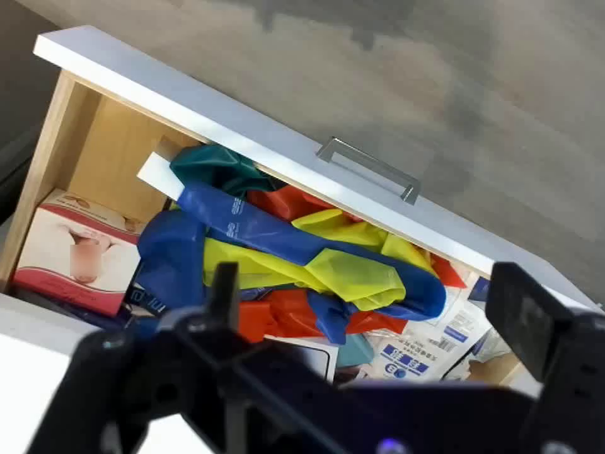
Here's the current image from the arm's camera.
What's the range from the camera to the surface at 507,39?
131.4 cm

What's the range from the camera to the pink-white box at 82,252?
57.2 cm

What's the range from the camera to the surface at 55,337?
50.3 cm

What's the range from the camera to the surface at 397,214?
54.7 cm

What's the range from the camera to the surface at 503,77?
136.2 cm

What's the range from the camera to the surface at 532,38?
132.0 cm

